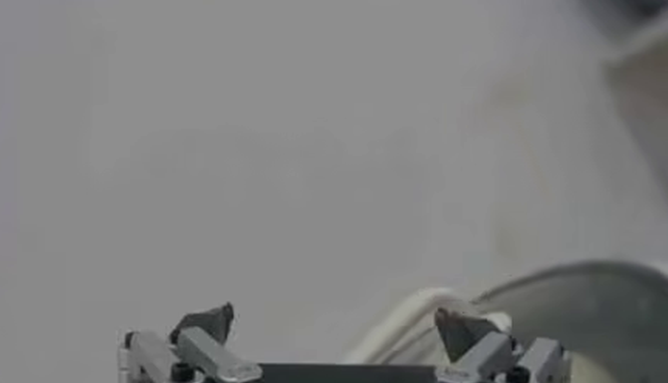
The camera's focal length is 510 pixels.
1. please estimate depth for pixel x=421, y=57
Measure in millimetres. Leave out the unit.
756
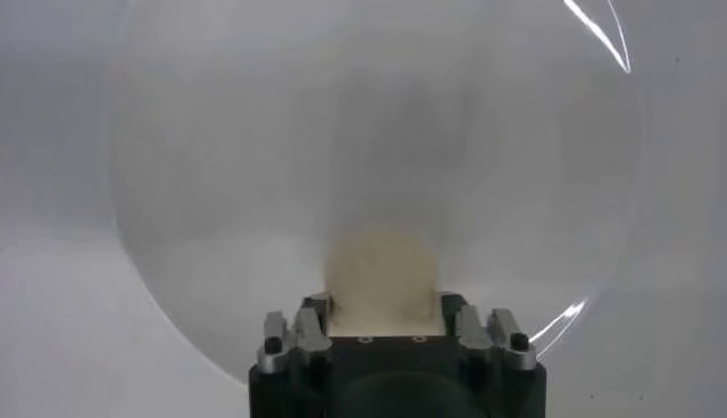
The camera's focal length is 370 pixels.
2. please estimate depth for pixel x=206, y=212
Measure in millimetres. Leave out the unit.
218
